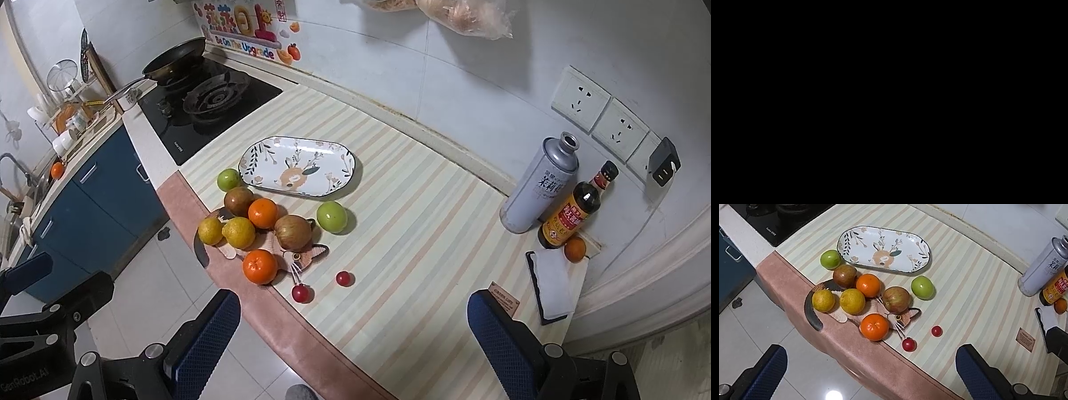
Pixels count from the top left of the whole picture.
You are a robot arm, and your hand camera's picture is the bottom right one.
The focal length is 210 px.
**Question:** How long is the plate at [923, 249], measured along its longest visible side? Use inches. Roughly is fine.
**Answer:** 11 in.

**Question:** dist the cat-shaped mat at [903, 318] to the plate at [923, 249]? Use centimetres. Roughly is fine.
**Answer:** 23 cm.

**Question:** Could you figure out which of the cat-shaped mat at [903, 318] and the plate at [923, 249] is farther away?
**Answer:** The plate.

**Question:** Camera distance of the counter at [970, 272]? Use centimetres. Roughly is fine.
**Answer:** 59 cm.

